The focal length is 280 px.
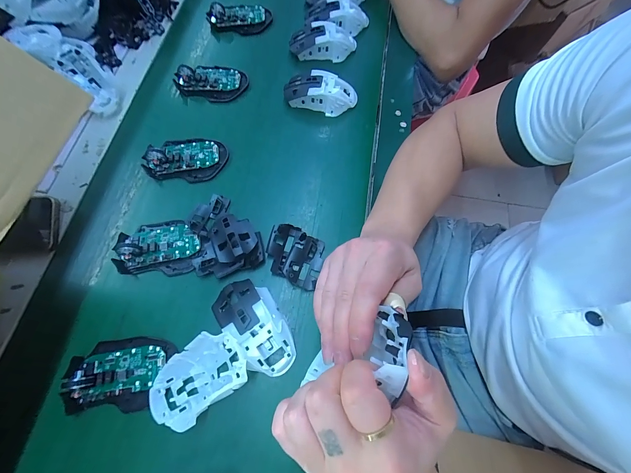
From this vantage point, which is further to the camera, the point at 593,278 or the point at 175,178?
the point at 175,178

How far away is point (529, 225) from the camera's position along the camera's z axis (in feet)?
1.392

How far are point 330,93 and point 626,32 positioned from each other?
31.0 cm

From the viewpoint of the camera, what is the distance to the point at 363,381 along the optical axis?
0.532ft

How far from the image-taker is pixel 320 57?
0.484 meters

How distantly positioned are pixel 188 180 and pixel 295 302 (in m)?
0.236

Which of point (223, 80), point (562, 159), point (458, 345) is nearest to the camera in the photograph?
point (562, 159)

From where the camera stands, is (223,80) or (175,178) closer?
(175,178)

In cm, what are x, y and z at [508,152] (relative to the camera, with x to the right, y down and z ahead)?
(21.4, -9.3, 31.0)

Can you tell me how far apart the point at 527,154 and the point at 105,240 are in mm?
524

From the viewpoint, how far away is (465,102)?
354 mm

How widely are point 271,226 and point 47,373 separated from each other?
0.355 metres

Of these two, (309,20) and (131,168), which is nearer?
(131,168)

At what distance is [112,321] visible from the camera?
0.341 meters

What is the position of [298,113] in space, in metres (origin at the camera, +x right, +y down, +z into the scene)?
(-0.027, -0.198, 0.452)

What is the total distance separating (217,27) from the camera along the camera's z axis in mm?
515

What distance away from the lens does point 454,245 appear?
442mm

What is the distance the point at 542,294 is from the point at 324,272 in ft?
0.699

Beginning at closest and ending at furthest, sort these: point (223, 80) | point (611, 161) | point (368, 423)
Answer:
point (368, 423)
point (611, 161)
point (223, 80)

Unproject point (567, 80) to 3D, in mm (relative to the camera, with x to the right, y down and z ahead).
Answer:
(209, -130, 233)

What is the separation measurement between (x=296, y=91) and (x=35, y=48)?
394 mm

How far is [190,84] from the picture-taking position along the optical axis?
452 mm

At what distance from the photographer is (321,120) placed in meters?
0.449
